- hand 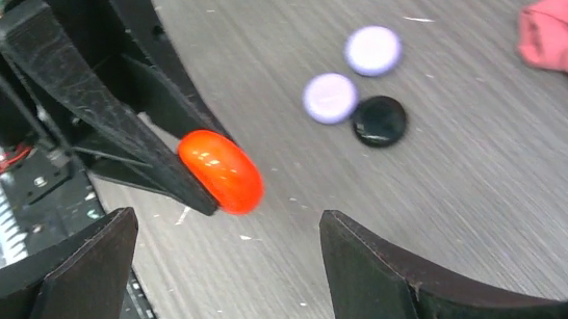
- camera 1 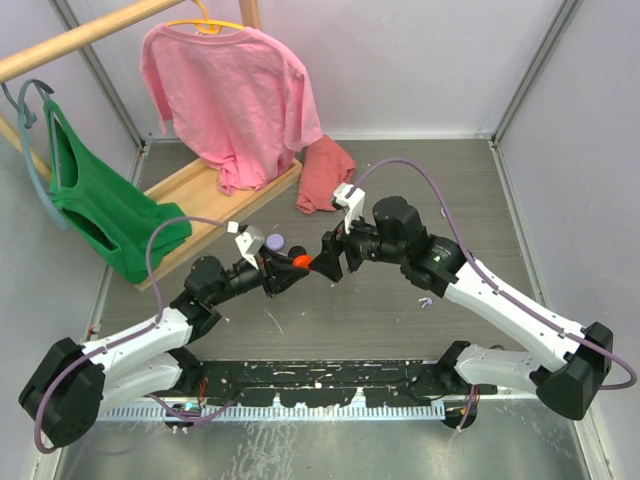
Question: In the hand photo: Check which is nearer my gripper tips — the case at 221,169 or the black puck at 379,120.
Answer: Looks like the case.

